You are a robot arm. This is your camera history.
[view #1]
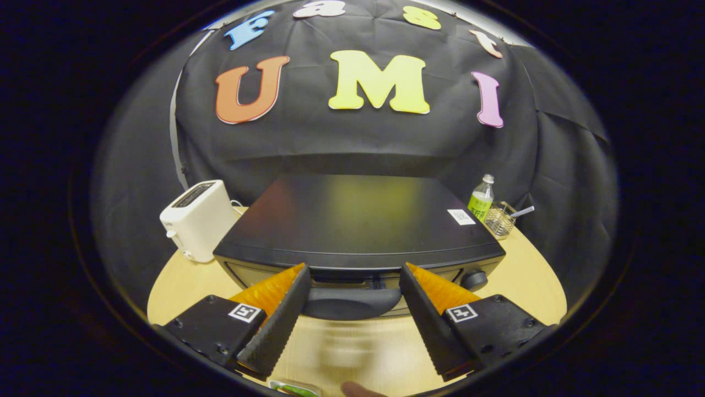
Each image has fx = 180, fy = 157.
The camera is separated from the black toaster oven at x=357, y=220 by 7.4 inches.
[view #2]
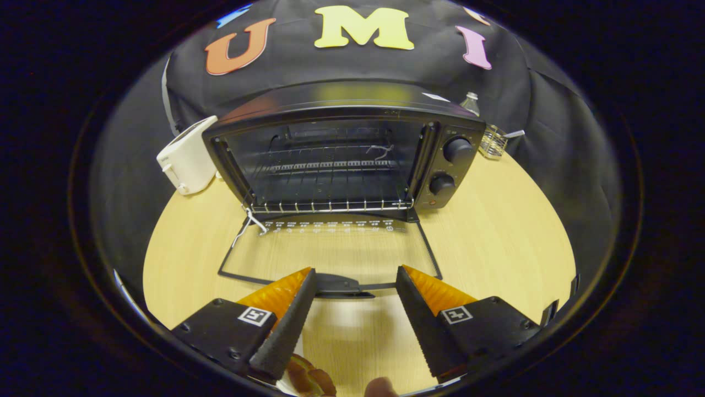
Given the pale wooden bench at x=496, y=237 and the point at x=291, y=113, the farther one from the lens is the pale wooden bench at x=496, y=237.
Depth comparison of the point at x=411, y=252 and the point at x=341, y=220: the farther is the point at x=341, y=220.
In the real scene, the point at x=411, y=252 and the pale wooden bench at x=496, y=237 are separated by 6.7 inches, point to point.
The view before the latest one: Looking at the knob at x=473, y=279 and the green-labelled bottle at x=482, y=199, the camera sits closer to the knob.
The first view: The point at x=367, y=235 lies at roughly 6.6 inches from the camera.
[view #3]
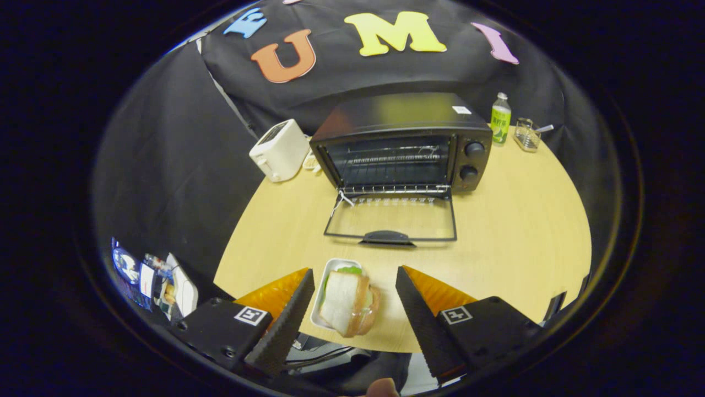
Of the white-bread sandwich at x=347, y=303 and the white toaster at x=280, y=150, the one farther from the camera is the white toaster.
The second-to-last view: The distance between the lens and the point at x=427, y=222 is 10.4 inches.
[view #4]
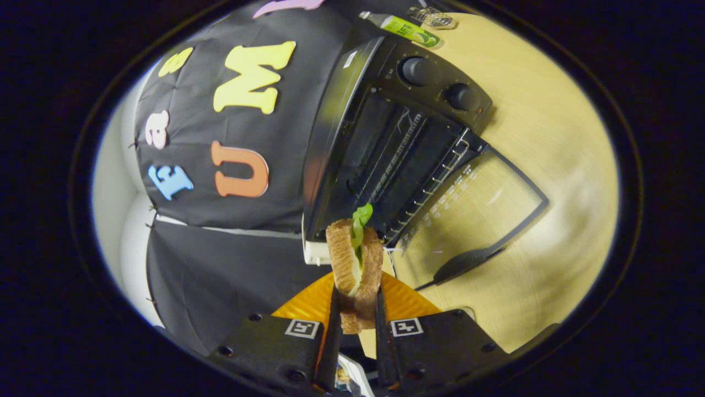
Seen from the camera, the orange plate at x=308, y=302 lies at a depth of 3.3 inches.
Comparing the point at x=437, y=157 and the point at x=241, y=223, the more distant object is the point at x=241, y=223.
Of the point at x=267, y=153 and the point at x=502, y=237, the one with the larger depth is the point at x=267, y=153.
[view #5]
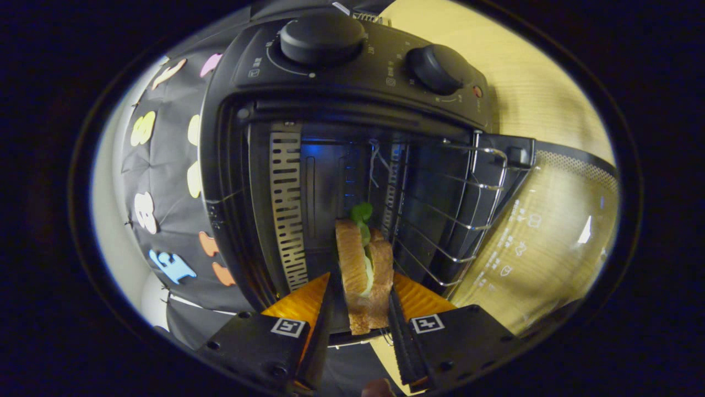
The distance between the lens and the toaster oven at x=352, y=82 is 2.3 inches.
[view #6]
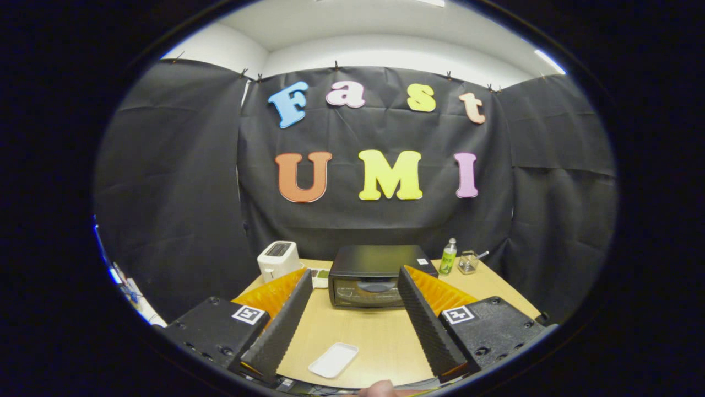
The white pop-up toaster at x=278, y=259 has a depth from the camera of 22.6 inches.
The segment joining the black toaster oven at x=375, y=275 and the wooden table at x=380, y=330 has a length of 8.7 inches.
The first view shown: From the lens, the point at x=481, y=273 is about 5.6 inches away.
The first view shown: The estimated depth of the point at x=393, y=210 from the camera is 8.3 inches.
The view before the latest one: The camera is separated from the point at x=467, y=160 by 4.3 inches.
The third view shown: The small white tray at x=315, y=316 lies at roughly 9.2 inches from the camera.
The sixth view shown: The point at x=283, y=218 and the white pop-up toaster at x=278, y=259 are 14.9 inches apart.
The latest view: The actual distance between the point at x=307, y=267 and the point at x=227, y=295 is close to 21.1 inches.
